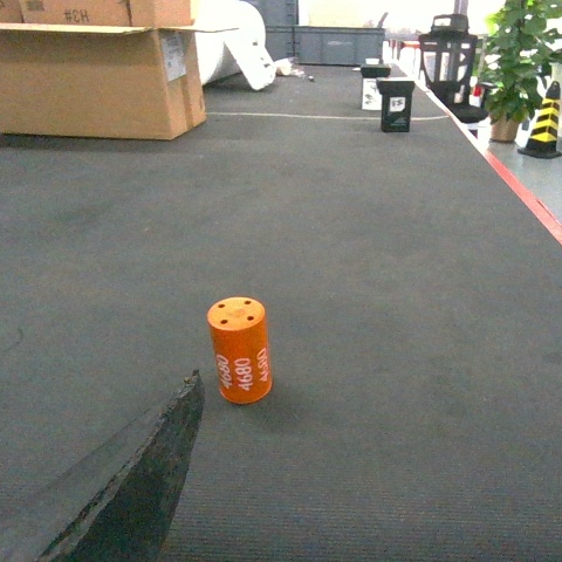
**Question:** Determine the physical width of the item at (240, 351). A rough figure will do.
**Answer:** Roughly 4 cm.

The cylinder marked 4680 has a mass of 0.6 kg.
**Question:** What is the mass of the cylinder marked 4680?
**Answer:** The cylinder marked 4680 has a mass of 0.6 kg.

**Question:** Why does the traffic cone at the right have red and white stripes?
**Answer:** Its stripes are yellow and black.

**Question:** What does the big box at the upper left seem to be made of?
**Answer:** It seems to be made of cardboard.

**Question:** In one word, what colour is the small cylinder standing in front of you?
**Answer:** Orange

